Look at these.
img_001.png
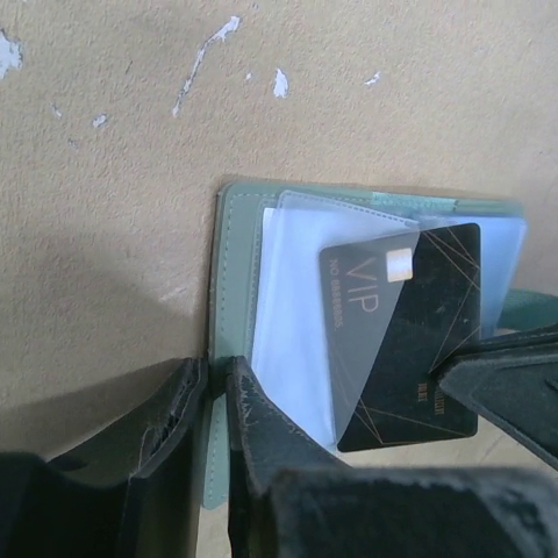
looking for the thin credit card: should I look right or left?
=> Right
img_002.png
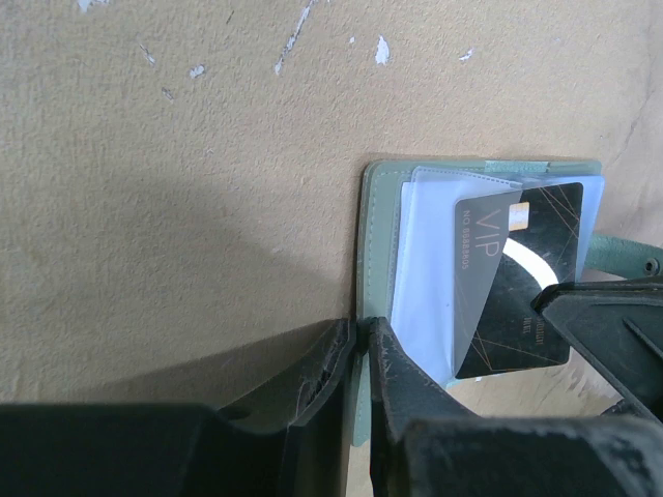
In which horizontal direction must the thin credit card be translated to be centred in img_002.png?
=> Left
